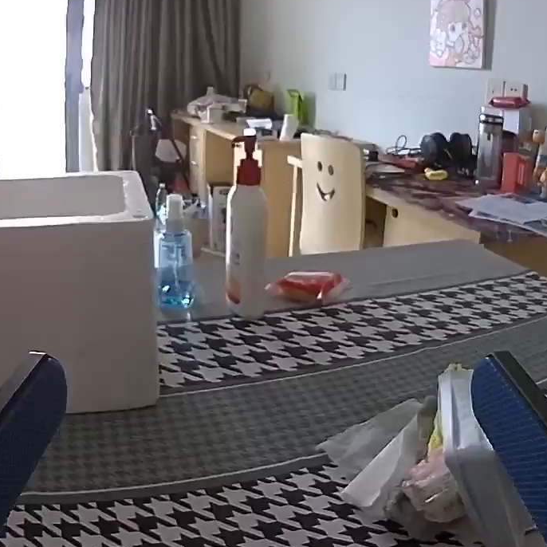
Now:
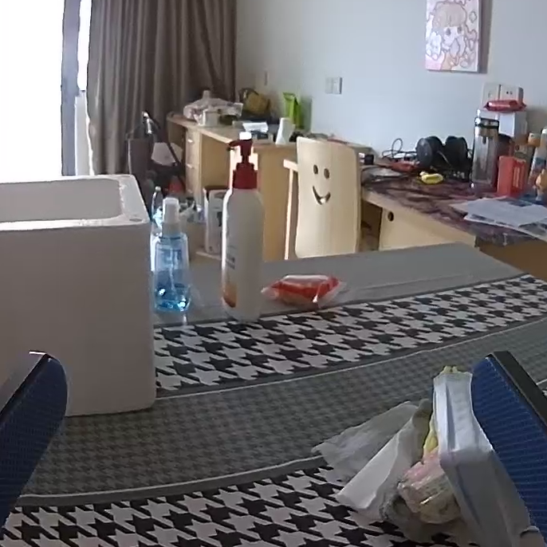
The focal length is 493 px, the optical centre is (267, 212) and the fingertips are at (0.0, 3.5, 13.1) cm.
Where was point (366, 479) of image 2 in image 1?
[370, 477]
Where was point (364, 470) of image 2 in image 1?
[368, 468]
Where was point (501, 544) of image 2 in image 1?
[505, 543]
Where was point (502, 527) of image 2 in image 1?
[506, 526]
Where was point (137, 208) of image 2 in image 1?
[141, 205]
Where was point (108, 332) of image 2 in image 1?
[111, 330]
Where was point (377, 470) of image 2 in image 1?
[381, 468]
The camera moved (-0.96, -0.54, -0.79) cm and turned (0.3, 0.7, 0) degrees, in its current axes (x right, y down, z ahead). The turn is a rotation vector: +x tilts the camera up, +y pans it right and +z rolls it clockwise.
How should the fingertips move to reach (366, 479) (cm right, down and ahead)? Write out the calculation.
In image 1: (370, 477)
Lens distortion: too large to triangulate
Depth by eye ≈ 29.3 cm
Right of the camera ≈ 6.7 cm
Down from the camera ≈ 18.1 cm
Offset = (right, down, depth) - fingertips = (6.7, 18.1, 29.3) - (0.0, 3.5, 13.1) = (6.7, 14.6, 16.2) cm
Is that point where the fingertips would close? no
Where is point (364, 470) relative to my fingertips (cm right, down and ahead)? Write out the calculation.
In image 1: (368, 468)
Lens distortion: too large to triangulate
Depth by eye ≈ 30.4 cm
Right of the camera ≈ 6.7 cm
Down from the camera ≈ 18.0 cm
Offset = (right, down, depth) - fingertips = (6.7, 18.0, 30.4) - (0.0, 3.5, 13.1) = (6.7, 14.5, 17.3) cm
Is that point where the fingertips would close? no
